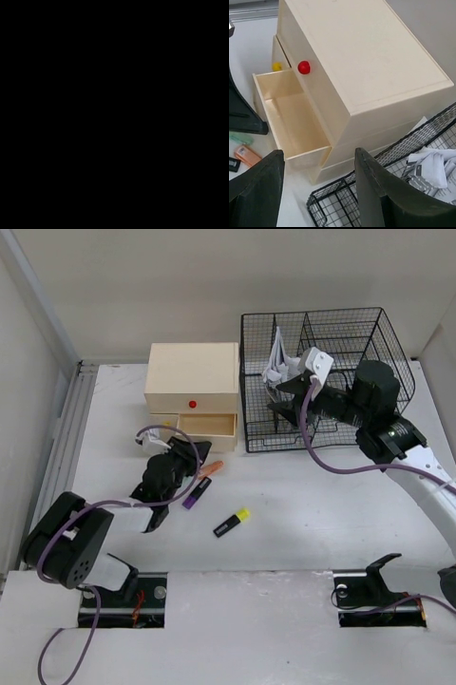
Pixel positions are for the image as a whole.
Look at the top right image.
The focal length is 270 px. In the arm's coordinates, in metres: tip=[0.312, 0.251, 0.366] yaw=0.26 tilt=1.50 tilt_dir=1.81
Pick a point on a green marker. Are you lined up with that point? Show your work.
Green marker: pixel (233, 137)
Where the gripper would land if lowered vertically: (292, 212)
Gap right in the image ~ -0.093 m
Gap up in the image ~ 0.196 m
Image right, in the arm's axes = (cos(yaw), sin(yaw)) = (cos(0.26), sin(0.26)) = (0.966, 0.257)
Image up, in the arm's axes = (-sin(yaw), cos(yaw)) = (-0.257, 0.966)
Move = gap right * image right + gap up * image up = -0.093 * (0.966, 0.257) + 0.196 * (-0.257, 0.966) = (-0.140, 0.165) m
New position = tip + move = (0.312, 0.251) + (-0.140, 0.165) = (0.172, 0.416) m
Distance to move = sqrt((-0.140)**2 + 0.165**2) = 0.216 m
Lined up (within 0.02 m)? 0.216 >= 0.02, so no
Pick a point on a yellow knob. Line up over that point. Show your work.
Yellow knob: pixel (276, 66)
Where the gripper would land if lowered vertically: (292, 212)
Gap right in the image ~ -0.032 m
Gap up in the image ~ 0.277 m
Image right, in the arm's axes = (cos(yaw), sin(yaw)) = (cos(0.26), sin(0.26)) = (0.966, 0.257)
Image up, in the arm's axes = (-sin(yaw), cos(yaw)) = (-0.257, 0.966)
Move = gap right * image right + gap up * image up = -0.032 * (0.966, 0.257) + 0.277 * (-0.257, 0.966) = (-0.102, 0.259) m
New position = tip + move = (0.312, 0.251) + (-0.102, 0.259) = (0.210, 0.510) m
Distance to move = sqrt((-0.102)**2 + 0.259**2) = 0.278 m
Lined up before moving (within 0.02 m)? 0.278 >= 0.02, so no
